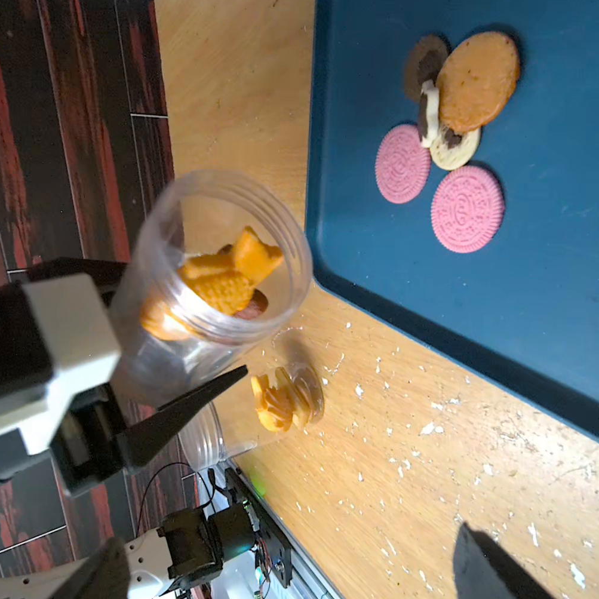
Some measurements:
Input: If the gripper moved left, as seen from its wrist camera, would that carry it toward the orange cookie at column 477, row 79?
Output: no
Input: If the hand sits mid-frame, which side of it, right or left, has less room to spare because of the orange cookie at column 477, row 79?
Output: right
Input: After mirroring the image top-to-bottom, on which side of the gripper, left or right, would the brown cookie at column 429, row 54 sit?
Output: right
